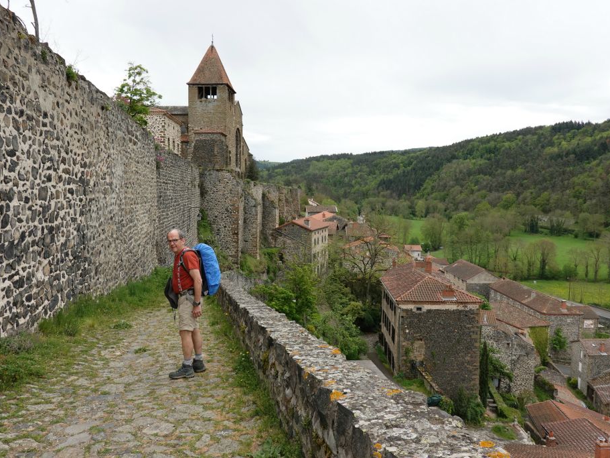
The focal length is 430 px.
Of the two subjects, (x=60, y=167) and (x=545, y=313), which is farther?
(x=545, y=313)

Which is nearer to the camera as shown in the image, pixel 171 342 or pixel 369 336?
pixel 171 342

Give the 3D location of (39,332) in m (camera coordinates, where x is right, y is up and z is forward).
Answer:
(-3.53, -1.37, 5.61)

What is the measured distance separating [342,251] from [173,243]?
31996mm

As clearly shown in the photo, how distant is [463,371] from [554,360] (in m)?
27.0

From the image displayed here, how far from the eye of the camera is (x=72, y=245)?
707 cm

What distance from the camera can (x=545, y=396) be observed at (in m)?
33.5

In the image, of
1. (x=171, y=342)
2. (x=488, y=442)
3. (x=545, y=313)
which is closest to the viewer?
(x=488, y=442)

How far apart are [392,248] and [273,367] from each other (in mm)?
39116

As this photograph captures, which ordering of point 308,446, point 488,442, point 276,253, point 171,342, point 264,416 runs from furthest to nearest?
point 276,253, point 171,342, point 264,416, point 308,446, point 488,442

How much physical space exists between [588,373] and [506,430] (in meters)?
18.2

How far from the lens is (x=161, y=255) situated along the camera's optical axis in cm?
1494

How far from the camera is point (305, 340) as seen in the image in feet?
13.6

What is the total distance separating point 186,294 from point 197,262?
0.38 metres

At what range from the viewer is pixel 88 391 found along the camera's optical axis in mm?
4382

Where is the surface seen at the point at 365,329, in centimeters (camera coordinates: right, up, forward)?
(483, -809, 3461)

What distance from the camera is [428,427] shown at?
2.29m

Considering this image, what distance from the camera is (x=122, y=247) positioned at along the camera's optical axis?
10.1 metres

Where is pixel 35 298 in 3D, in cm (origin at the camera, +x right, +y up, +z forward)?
(-359, -92, 564)

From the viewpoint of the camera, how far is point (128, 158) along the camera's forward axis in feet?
34.7

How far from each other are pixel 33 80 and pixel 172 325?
14.4 feet

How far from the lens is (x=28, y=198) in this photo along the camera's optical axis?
5455 mm

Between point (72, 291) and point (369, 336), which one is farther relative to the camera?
point (369, 336)
